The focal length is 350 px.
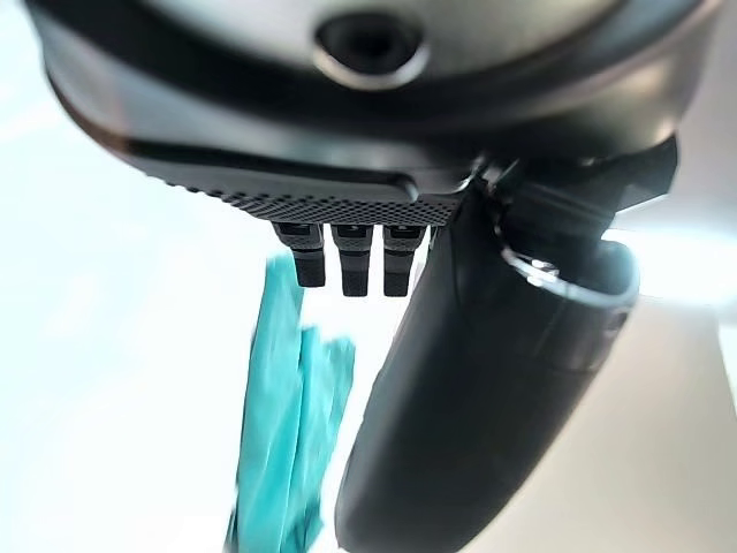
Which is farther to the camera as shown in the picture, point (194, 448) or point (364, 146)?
point (194, 448)

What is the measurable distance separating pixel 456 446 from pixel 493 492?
0.01 metres

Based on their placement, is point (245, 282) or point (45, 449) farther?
point (245, 282)

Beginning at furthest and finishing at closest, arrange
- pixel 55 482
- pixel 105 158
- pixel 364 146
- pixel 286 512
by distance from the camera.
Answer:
pixel 286 512, pixel 105 158, pixel 55 482, pixel 364 146

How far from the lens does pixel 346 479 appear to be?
8.3cm

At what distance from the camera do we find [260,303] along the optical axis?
0.30m

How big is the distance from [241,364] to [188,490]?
9.0cm

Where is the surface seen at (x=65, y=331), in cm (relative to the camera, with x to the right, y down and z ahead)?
(-17.8, 2.3, 19.3)

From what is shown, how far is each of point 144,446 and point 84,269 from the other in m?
0.11

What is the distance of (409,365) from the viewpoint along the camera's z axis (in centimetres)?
6.3

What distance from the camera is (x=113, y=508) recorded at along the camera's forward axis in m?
0.19

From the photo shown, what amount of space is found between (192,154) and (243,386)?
0.27 meters

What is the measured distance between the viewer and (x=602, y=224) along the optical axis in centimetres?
5.6

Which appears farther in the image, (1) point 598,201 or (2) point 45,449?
(2) point 45,449

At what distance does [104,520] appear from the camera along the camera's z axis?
0.19 m

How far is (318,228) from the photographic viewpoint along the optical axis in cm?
15.2

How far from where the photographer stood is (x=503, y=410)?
59 mm

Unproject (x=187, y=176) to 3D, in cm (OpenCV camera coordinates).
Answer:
(-3.6, -2.0, 6.3)

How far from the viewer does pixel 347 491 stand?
81 mm

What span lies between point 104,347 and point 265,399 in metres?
0.14

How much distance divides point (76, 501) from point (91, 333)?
0.285 ft

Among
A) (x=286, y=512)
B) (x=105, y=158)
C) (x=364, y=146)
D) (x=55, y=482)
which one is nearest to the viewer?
(x=364, y=146)

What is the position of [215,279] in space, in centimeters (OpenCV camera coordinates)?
(-12.4, -0.8, 25.6)
